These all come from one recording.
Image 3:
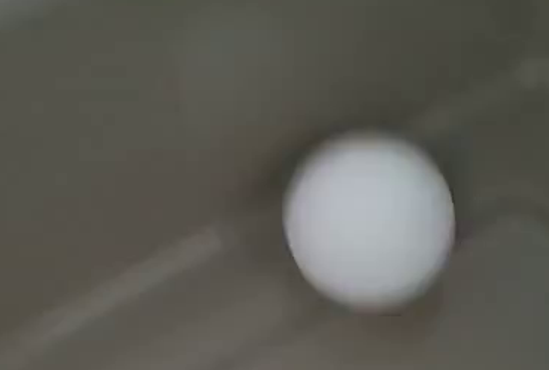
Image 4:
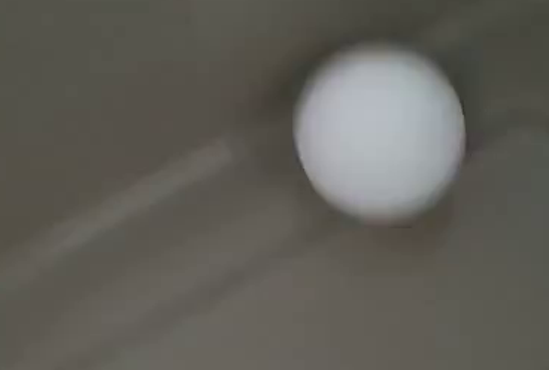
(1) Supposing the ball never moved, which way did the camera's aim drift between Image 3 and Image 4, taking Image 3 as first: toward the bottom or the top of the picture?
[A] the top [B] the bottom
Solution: [B]
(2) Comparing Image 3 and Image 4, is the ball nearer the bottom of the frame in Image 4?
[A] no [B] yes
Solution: [A]
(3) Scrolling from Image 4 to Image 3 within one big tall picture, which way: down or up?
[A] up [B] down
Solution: [A]
